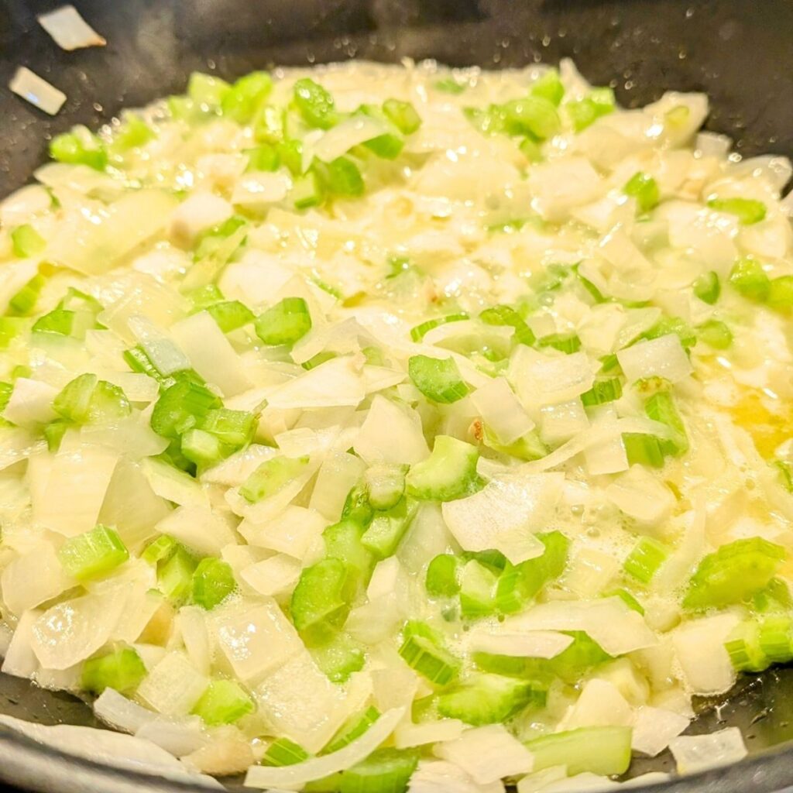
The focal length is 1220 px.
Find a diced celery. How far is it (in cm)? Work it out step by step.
Position in the image: (585, 750)
Edges: (530, 752), (629, 750)
Apparent span = √((629 - 530)² + (752 - 750)²) = 99 px
Actual span ≈ 1.6 cm
Distance from the camera = focal length × actual span / apparent span = 1220 × 1.6 / 99 = 19.7 cm
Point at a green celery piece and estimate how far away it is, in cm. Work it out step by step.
Position in the image: (489, 698)
Edges: (437, 705), (547, 691)
Apparent span = √((547 - 437)² + (705 - 691)²) = 111 px
Actual span ≈ 1.8 cm
Distance from the camera = focal length × actual span / apparent span = 1220 × 1.8 / 111 = 19.8 cm
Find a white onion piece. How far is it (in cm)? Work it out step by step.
Position in the image: (327, 760)
Edges: (245, 787), (403, 714)
Apparent span = √((403 - 245)² + (787 - 714)²) = 174 px
Actual span ≈ 2.7 cm
Distance from the camera = focal length × actual span / apparent span = 1220 × 2.7 / 174 = 18.9 cm
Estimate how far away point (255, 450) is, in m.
0.230
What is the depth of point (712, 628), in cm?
21.4
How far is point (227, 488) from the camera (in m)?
0.227
